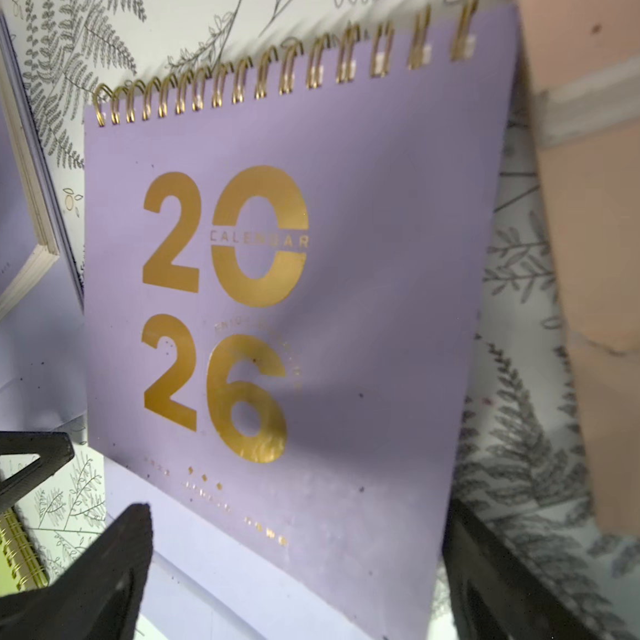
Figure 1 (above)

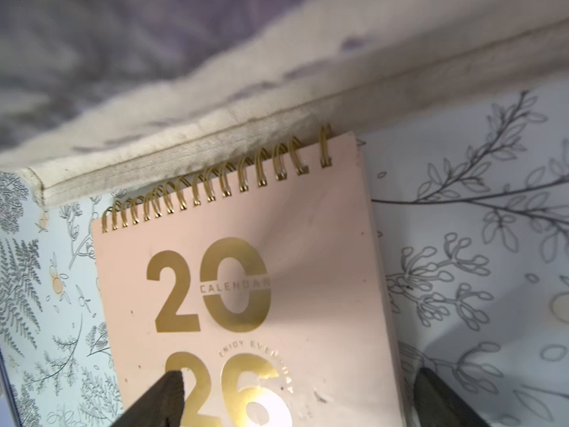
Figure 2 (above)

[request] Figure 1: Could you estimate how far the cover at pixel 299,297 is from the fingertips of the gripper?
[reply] 0.06 m
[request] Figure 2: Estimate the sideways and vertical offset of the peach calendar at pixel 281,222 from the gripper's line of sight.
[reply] 0.01 m left; 0.05 m up
